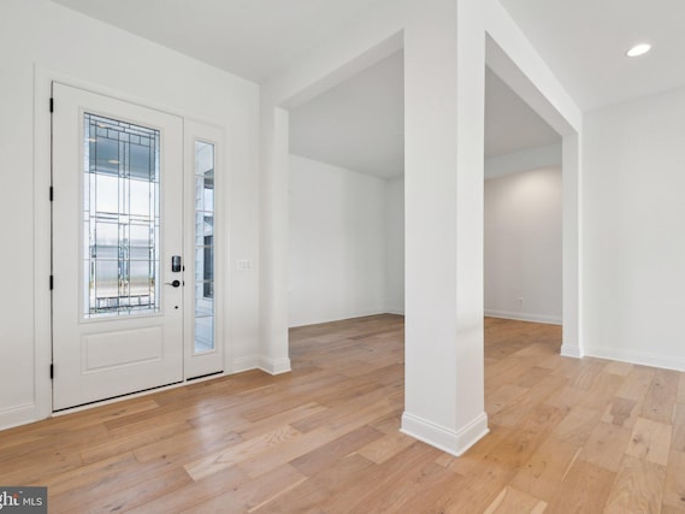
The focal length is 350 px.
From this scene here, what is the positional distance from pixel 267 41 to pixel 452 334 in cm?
284

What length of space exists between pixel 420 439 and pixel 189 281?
2.41 m

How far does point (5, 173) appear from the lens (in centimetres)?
245

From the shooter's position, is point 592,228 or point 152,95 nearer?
point 152,95

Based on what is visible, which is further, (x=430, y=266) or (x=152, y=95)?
(x=152, y=95)

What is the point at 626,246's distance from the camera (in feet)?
12.9

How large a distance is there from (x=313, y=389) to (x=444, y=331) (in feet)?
5.04

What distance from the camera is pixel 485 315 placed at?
693 centimetres

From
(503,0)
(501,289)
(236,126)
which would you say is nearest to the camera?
(503,0)

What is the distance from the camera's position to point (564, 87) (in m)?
3.65

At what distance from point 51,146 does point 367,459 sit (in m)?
3.10

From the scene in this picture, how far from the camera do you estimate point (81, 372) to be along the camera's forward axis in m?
2.77

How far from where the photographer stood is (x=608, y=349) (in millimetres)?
4066

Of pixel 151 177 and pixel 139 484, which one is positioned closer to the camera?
pixel 139 484

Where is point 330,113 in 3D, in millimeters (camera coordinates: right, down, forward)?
(-147, -1821, 4465)

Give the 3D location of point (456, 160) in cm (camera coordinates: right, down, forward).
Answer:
(68, -57, 208)

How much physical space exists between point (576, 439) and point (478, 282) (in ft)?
3.86

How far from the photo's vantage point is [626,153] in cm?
394

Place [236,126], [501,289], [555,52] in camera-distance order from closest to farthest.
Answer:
[555,52] → [236,126] → [501,289]

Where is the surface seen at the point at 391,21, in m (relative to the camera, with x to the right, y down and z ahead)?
(0.35, -1.65, 2.45)

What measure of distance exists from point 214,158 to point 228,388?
220 cm

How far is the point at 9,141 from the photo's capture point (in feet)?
8.09

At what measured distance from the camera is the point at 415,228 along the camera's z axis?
7.55ft
